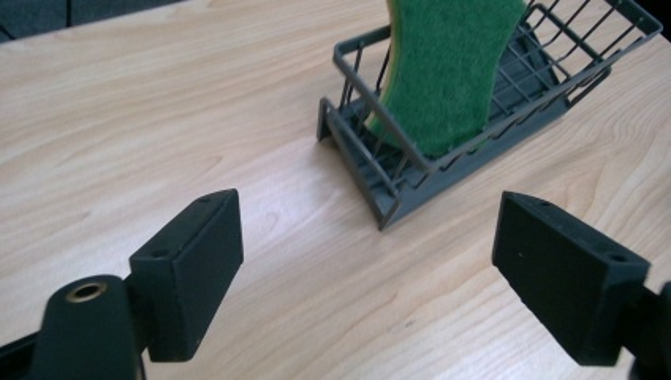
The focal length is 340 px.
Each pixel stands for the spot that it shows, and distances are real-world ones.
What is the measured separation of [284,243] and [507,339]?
175mm

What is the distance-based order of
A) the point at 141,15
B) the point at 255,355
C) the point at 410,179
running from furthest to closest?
the point at 141,15 → the point at 410,179 → the point at 255,355

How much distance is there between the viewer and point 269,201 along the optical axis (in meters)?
0.262

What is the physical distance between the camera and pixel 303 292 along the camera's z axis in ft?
0.785

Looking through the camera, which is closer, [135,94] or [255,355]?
[255,355]

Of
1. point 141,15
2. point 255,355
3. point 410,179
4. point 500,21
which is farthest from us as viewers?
point 141,15

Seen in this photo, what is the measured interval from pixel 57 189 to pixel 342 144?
8.12 inches

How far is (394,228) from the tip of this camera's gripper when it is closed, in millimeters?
159

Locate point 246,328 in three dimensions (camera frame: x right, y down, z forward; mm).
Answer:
(-59, 91, 225)

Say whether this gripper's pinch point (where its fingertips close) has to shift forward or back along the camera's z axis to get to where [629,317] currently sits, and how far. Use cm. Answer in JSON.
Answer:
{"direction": "back", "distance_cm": 5.1}

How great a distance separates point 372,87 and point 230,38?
0.141 metres

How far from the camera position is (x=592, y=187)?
0.308 metres

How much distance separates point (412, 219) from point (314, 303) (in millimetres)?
100

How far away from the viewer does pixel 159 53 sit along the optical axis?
302mm

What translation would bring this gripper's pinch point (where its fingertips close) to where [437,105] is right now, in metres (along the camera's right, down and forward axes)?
(0.052, -0.059, 0.094)

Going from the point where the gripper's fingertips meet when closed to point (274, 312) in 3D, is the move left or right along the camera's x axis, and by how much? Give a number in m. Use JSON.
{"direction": "left", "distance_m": 0.051}

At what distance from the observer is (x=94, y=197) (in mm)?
245

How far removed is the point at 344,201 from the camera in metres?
0.270

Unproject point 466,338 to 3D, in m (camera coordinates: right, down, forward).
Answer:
(0.092, 0.104, 0.241)

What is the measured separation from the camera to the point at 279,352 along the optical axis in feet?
0.729

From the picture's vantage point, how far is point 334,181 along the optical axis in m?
0.276

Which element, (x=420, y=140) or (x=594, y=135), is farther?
(x=594, y=135)

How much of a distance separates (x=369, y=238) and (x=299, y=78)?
15.9 centimetres

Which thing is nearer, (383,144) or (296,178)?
(383,144)

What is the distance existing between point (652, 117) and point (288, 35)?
383 mm

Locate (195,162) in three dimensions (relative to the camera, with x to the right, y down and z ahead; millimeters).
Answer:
(-109, -22, 266)

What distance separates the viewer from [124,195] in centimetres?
24.8
